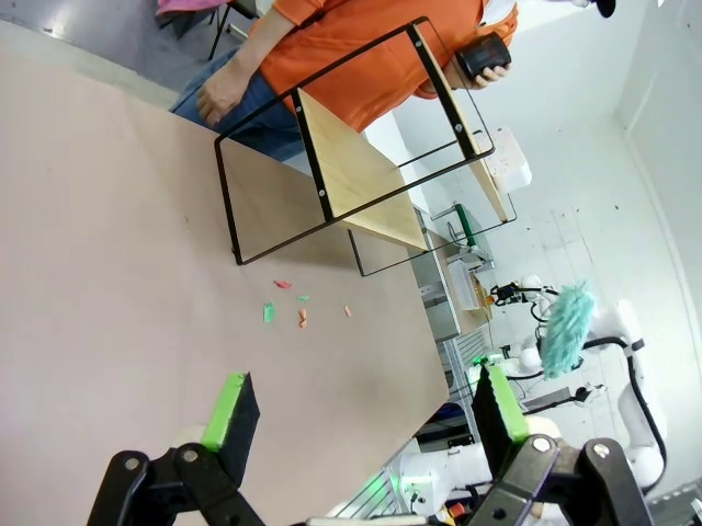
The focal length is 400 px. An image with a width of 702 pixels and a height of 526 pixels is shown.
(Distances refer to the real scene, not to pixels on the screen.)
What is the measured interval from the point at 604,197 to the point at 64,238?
147.82 inches

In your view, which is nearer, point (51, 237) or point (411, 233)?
point (51, 237)

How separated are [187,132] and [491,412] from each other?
1.802 ft

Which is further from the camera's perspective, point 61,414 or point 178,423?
point 178,423

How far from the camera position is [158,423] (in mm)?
338

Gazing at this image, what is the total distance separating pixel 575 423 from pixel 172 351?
366.7 centimetres

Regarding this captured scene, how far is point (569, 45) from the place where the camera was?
2007 millimetres

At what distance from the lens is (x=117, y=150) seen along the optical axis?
397 millimetres

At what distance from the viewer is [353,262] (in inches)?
34.10

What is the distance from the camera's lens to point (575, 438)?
298.2 centimetres

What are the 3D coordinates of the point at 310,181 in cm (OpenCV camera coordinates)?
(-8.4, -18.4, 81.8)

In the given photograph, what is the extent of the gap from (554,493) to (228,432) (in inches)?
3.68

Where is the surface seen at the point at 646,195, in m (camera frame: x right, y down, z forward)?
(2.619, -0.649, 2.793)

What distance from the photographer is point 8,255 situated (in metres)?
0.25

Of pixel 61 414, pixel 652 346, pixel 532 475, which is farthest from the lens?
pixel 652 346

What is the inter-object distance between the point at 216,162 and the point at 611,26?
2.63 meters

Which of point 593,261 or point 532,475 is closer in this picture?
point 532,475

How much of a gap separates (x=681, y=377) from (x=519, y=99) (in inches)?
108.00

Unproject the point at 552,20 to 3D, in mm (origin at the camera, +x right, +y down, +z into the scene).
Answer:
(1189, -1469, 1806)

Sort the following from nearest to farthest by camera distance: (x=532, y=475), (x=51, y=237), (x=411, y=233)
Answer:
(x=532, y=475) < (x=51, y=237) < (x=411, y=233)

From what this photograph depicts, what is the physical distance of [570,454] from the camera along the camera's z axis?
8.6 centimetres

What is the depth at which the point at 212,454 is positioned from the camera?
0.10 meters

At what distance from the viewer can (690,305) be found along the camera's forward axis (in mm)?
2499
